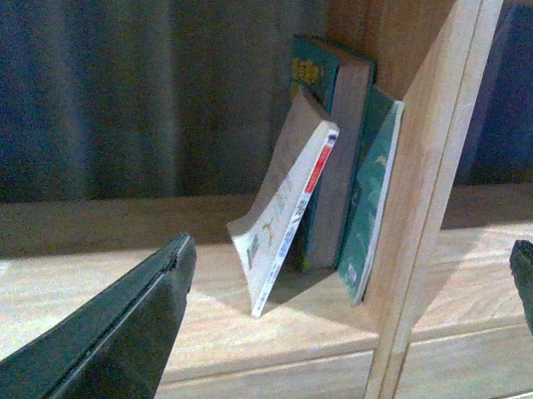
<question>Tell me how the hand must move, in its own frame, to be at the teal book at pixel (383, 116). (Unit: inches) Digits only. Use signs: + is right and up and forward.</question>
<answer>[+2.1, -2.9, +10.3]</answer>
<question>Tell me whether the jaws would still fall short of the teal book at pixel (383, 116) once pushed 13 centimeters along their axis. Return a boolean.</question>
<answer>true</answer>
